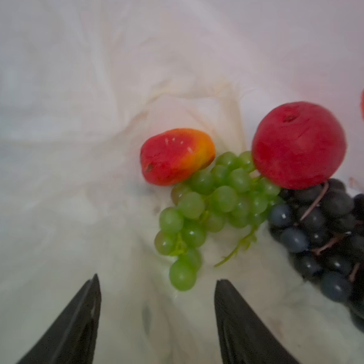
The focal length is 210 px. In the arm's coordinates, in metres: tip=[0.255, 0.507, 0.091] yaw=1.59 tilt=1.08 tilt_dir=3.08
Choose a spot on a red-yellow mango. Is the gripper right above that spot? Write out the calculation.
Red-yellow mango: pixel (176, 155)
Where the gripper would land: (145, 306)
Gap right in the picture ≈ 0.016 m
Gap up in the picture ≈ 0.094 m
Picture right, in the arm's axes = (cos(yaw), sin(yaw)) = (cos(1.59), sin(1.59)) = (-0.019, 1.000)
Picture up, in the arm's axes = (-sin(yaw), cos(yaw)) = (-1.000, -0.019)
Move = gap right × picture right + gap up × picture up = 0.016 × (-0.019, 1.000) + 0.094 × (-1.000, -0.019) = (-0.094, 0.014) m
Goal = tip + move = (0.255, 0.507) + (-0.094, 0.014) = (0.161, 0.521) m
Length of the move = √((-0.094)² + 0.014²) = 0.095 m
Lined up (within 0.02 m)? 0.095 ≥ 0.02, so no
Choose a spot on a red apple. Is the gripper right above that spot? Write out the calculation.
Red apple: pixel (298, 145)
Where the gripper would land: (145, 306)
Gap right in the picture ≈ 0.092 m
Gap up in the picture ≈ 0.083 m
Picture right, in the arm's axes = (cos(yaw), sin(yaw)) = (cos(1.59), sin(1.59)) = (-0.019, 1.000)
Picture up, in the arm's axes = (-sin(yaw), cos(yaw)) = (-1.000, -0.019)
Move = gap right × picture right + gap up × picture up = 0.092 × (-0.019, 1.000) + 0.083 × (-1.000, -0.019) = (-0.085, 0.090) m
Goal = tip + move = (0.255, 0.507) + (-0.085, 0.090) = (0.170, 0.597) m
Length of the move = √((-0.085)² + 0.090²) = 0.124 m
Lined up (within 0.02 m)? 0.124 ≥ 0.02, so no
